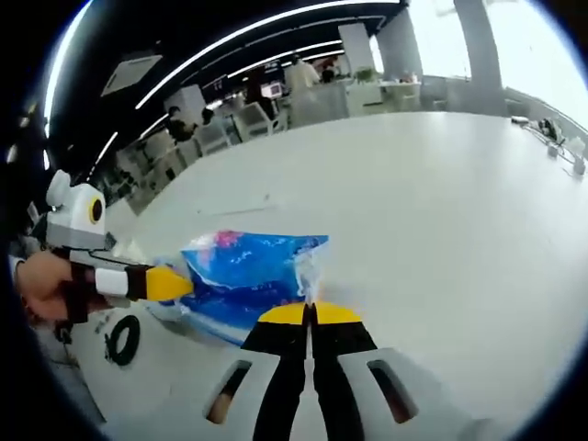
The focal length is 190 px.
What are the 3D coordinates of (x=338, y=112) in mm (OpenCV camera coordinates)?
(246, -738, 1253)

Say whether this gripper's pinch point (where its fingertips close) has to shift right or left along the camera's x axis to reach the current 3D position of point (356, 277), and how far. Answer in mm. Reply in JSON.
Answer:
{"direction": "right", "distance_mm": 45}

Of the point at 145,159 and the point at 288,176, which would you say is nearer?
the point at 288,176

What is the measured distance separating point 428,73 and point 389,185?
413.0cm

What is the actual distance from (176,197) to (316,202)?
56.5 cm

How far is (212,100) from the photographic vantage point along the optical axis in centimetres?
275.8

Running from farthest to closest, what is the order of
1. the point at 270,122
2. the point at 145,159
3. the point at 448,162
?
the point at 145,159
the point at 270,122
the point at 448,162

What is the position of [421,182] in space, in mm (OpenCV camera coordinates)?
(204, -56, 292)

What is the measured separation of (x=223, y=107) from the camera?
109.62 inches

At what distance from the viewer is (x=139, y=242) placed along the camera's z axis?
42.7 cm

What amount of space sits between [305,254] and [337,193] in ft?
0.695

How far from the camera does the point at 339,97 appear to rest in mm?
1200

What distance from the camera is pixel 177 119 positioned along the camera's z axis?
2.372 m

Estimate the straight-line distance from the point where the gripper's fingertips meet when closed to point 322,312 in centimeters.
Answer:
3.4

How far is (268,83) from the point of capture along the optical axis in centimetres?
261.5

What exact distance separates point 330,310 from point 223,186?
1.624 feet

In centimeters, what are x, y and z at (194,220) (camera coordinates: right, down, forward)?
(-26.1, 1.5, 40.8)

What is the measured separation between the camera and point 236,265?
151 mm

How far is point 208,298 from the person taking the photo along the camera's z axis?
141 millimetres

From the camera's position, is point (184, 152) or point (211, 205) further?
point (184, 152)

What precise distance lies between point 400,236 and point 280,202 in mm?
219

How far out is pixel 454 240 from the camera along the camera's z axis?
187 millimetres

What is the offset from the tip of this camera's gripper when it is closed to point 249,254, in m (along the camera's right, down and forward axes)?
(-0.059, -0.021, 0.033)

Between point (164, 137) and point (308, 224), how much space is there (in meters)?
5.529

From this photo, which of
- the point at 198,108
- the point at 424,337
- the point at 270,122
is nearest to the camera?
the point at 424,337

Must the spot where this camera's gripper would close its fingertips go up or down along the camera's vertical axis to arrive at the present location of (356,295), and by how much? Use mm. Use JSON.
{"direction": "down", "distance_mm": 27}
